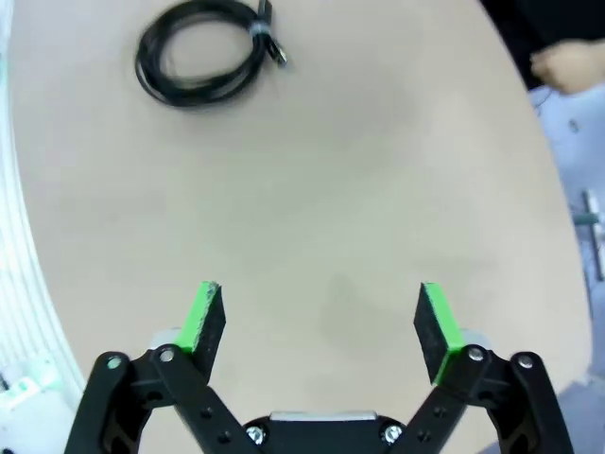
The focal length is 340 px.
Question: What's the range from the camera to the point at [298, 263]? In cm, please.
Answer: 30.8cm

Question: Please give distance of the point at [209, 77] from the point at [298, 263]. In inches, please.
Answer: 7.9in

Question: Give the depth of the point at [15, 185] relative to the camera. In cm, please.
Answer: 41.6cm

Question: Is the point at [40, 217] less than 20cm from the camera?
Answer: No

